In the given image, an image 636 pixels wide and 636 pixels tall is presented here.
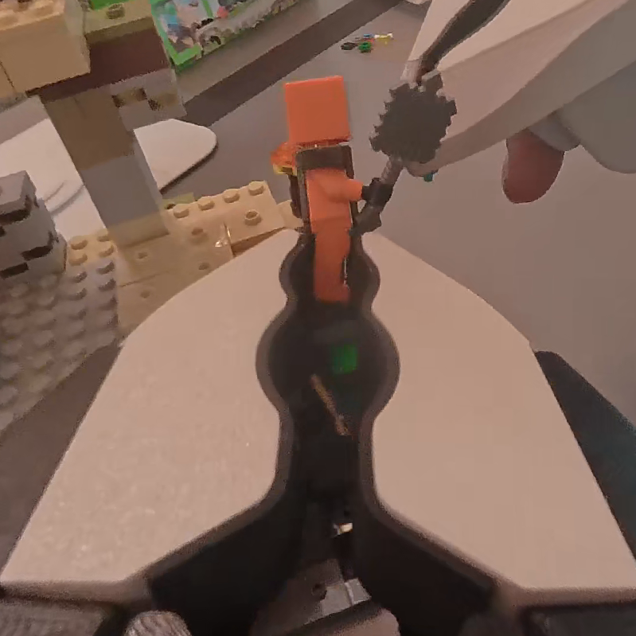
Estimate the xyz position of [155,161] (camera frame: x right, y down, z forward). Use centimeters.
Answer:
(-10.6, -10.4, 41.7)

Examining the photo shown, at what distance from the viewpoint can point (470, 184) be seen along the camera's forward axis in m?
0.344

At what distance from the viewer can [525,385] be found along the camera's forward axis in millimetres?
88

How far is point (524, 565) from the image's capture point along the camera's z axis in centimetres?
6.6

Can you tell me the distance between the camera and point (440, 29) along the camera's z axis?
5.47 inches

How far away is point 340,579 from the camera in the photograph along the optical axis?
0.202m

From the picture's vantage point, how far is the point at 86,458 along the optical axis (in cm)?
7.8

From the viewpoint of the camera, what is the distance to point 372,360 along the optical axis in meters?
0.100

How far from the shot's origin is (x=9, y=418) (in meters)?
0.148

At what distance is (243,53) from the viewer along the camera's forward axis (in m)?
0.530

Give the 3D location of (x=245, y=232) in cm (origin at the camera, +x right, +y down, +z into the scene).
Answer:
(-2.0, -2.4, 17.9)
